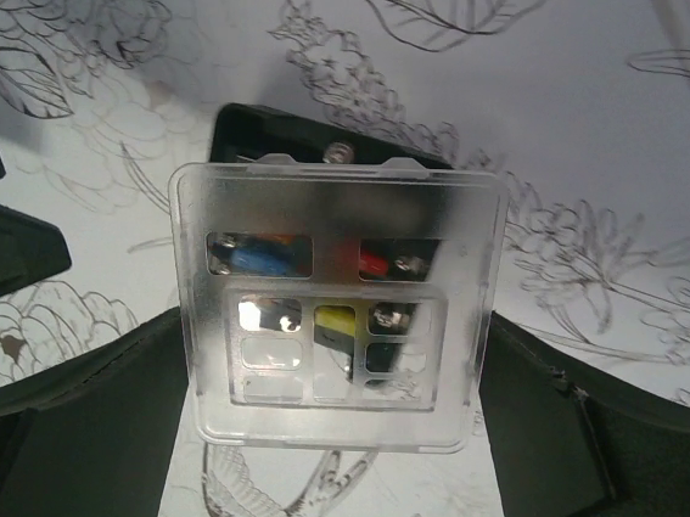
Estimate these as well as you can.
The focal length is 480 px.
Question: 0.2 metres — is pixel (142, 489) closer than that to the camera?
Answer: Yes.

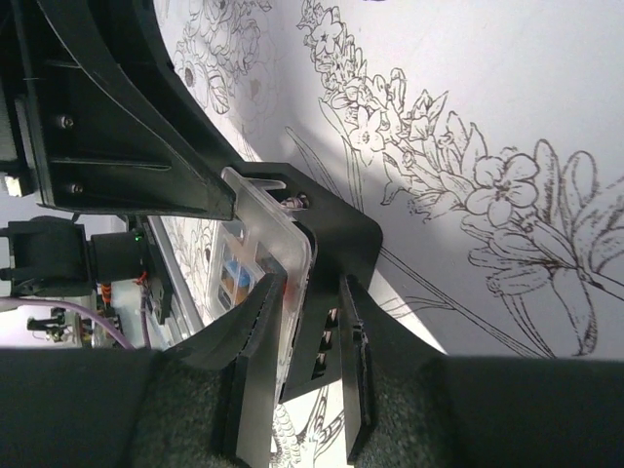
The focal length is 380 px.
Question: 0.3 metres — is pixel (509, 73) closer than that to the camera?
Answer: Yes.

